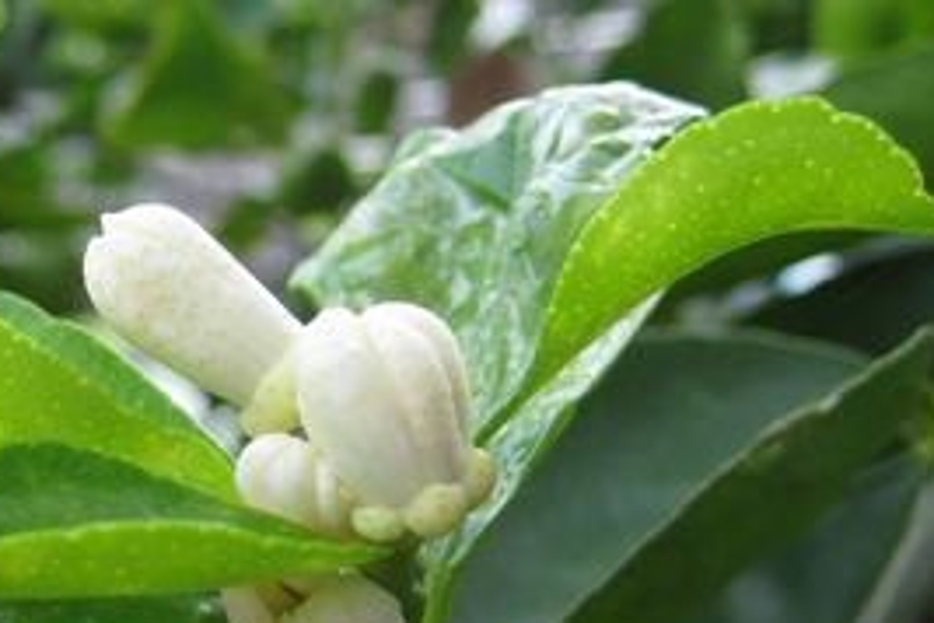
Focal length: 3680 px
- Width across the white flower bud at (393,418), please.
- ~0.4 inches
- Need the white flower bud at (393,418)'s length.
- ~0.6 inches
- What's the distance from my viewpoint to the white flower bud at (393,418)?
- ~8.9 inches
